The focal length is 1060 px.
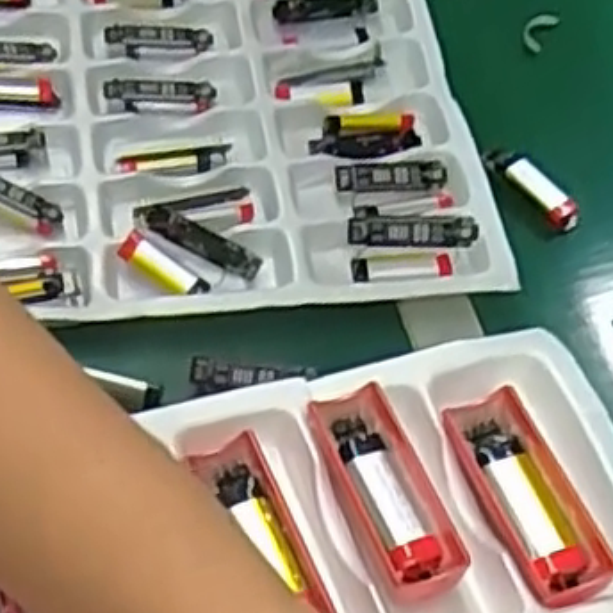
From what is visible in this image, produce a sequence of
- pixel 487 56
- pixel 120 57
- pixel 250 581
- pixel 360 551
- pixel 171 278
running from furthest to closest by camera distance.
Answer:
pixel 487 56 > pixel 120 57 > pixel 171 278 > pixel 360 551 > pixel 250 581

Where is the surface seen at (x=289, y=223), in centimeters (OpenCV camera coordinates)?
(-1.1, -4.7, 63.2)

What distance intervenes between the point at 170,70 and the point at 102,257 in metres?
0.163

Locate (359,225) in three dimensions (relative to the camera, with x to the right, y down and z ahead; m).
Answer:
(0.028, -0.045, 0.623)

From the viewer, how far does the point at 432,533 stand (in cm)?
36.9

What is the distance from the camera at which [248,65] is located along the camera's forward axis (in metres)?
0.715

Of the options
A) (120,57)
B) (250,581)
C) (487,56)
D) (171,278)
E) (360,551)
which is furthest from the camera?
(487,56)

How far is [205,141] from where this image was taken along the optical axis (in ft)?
2.187

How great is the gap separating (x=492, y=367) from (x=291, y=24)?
39.5 cm

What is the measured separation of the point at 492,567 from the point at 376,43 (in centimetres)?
45.0

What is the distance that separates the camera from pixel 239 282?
61.1 centimetres

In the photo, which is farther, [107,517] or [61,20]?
[61,20]

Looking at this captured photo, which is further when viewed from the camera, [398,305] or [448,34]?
[448,34]

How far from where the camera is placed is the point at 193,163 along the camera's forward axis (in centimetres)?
65.5

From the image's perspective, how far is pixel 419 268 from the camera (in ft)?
2.038

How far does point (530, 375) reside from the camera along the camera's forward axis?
42.0cm

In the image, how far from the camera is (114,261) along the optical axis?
60.6 cm

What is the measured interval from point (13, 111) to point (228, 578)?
49.8 cm

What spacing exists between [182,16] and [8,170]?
0.173 m

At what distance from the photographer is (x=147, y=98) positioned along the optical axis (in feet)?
2.250

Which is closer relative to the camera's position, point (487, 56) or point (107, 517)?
point (107, 517)

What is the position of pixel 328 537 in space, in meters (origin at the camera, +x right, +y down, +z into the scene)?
(0.008, 0.082, 0.374)

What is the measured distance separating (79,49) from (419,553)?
462 mm
